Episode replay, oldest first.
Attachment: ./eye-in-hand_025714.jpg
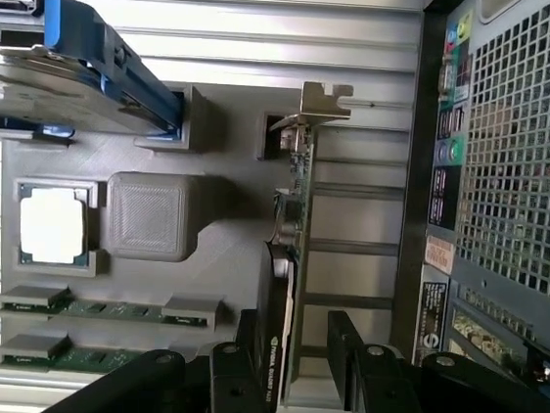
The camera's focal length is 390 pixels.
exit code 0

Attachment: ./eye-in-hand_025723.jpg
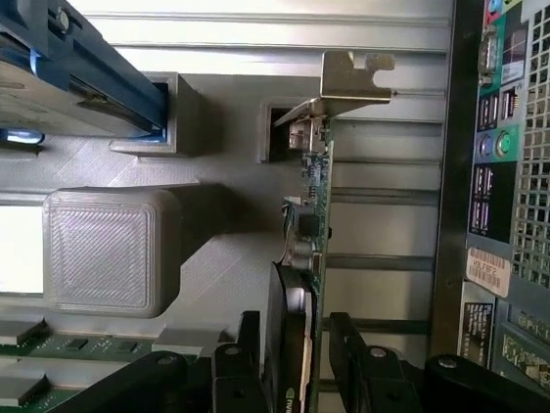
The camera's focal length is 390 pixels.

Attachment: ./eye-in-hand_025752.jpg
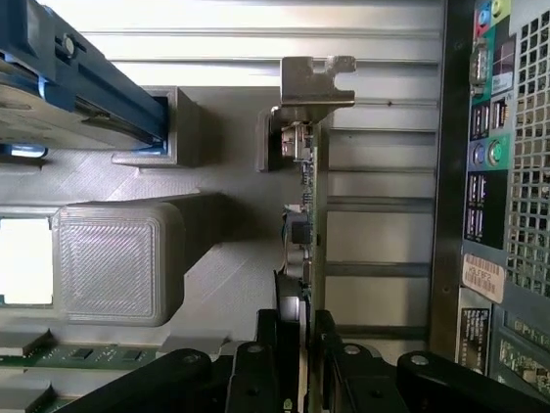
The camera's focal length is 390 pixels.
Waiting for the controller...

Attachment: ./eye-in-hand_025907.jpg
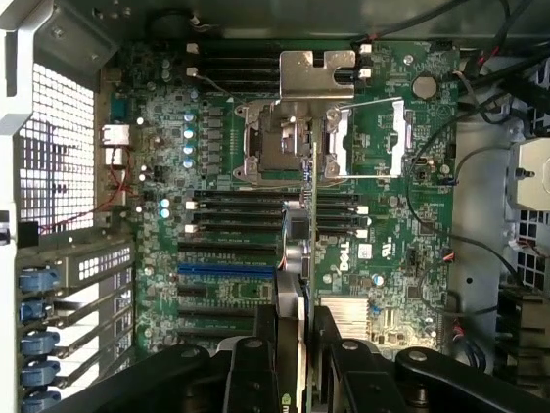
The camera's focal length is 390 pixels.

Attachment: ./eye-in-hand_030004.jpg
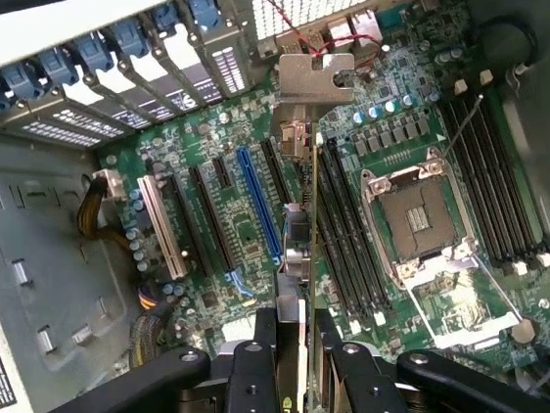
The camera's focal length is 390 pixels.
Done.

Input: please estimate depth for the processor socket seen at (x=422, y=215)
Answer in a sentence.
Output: Its depth is about 12.3 inches.
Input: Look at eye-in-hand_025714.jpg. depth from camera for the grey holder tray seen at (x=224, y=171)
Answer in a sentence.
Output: That's 10.3 inches.
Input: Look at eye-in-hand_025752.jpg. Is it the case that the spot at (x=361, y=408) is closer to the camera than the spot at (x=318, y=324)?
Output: yes
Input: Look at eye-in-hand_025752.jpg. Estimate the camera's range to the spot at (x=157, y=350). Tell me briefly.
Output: 8.9 inches, roughly.
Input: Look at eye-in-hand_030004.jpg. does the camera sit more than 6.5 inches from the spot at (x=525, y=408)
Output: no
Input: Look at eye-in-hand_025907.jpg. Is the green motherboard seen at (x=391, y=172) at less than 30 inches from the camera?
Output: yes
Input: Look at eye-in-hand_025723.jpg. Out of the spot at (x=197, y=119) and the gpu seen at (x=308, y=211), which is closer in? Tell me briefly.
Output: The gpu seen at (x=308, y=211), it seems.
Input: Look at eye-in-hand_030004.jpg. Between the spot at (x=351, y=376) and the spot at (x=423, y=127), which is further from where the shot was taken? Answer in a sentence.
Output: The spot at (x=423, y=127) lies farther out.
